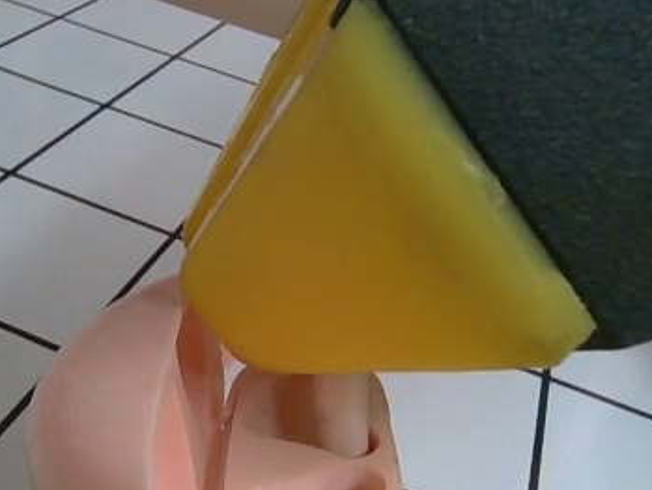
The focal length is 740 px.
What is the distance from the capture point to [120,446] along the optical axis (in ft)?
0.20

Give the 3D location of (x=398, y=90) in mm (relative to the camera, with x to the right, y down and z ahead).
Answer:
(5, -11, 55)

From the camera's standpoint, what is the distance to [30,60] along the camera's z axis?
0.51 metres

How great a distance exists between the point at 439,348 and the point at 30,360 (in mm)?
269

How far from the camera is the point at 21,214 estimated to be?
372 millimetres

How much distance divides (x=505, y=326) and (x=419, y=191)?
14mm

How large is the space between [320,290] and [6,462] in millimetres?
232

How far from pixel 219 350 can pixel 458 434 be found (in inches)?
9.73

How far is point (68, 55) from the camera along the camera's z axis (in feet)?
1.72

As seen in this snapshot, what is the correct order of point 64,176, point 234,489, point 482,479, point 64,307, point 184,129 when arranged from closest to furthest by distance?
point 234,489, point 482,479, point 64,307, point 64,176, point 184,129

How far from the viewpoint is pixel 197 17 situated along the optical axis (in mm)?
634

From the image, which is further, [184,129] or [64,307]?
[184,129]

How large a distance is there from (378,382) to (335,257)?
0.03 meters

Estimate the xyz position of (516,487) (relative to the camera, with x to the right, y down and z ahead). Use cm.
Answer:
(7.9, 10.0, 30.2)

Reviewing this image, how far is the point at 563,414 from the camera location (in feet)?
1.12

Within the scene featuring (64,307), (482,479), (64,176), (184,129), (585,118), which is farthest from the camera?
(184,129)

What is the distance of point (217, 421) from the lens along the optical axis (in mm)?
84

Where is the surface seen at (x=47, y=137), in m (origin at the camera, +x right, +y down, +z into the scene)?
(-0.165, -0.063, 0.434)

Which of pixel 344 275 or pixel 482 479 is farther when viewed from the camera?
pixel 482 479

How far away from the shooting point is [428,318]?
65mm

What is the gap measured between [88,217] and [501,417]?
0.749ft

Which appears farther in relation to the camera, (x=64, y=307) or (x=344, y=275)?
(x=64, y=307)

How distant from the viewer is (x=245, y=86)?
54.4 cm
